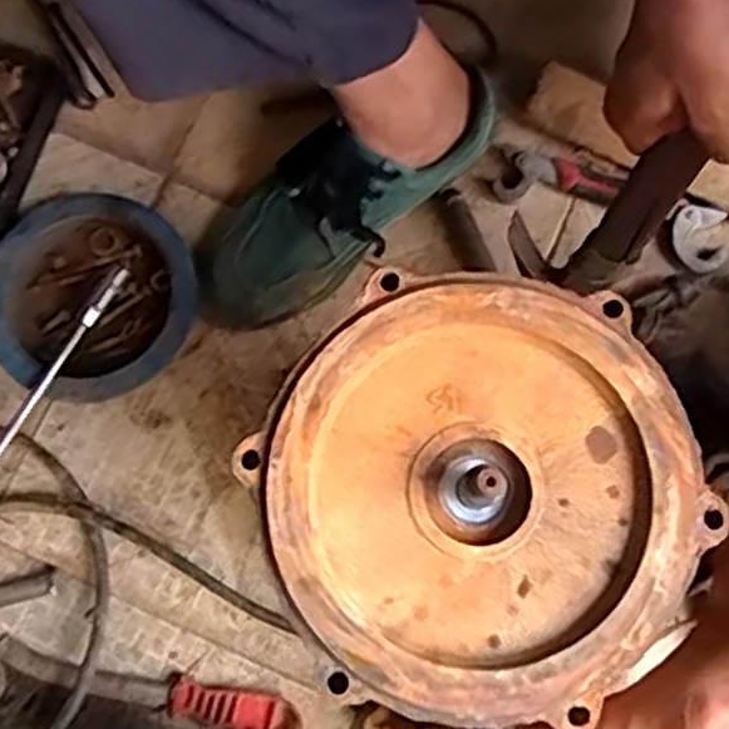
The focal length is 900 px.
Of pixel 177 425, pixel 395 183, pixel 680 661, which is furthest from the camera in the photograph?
pixel 177 425

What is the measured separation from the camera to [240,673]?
64.2cm

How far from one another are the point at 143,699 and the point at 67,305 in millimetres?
294

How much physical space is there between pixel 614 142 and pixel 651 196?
0.227 meters

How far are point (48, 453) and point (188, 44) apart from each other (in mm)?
328

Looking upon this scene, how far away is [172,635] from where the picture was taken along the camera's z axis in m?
0.651

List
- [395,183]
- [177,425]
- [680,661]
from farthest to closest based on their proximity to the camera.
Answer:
[177,425] → [395,183] → [680,661]

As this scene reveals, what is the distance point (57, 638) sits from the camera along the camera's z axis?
659mm

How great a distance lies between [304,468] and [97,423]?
42.0 cm

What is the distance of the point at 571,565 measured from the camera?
302 millimetres

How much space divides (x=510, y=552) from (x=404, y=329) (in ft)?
0.276

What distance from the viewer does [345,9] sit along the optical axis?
480 mm

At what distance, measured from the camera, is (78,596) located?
2.158 feet

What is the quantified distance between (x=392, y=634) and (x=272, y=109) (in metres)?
0.522

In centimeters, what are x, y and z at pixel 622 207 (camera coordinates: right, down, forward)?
(14.3, -8.7, 49.6)

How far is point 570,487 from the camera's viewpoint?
30.8 centimetres

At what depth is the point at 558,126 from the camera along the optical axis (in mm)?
697

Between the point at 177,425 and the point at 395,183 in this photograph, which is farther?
the point at 177,425

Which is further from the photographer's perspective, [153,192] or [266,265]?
[153,192]

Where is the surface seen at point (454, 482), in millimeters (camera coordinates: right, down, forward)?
(32, 42, 320)

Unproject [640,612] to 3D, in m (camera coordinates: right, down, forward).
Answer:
(0.090, 0.081, 0.291)

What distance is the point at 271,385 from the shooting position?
0.683 metres

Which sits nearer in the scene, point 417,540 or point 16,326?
point 417,540
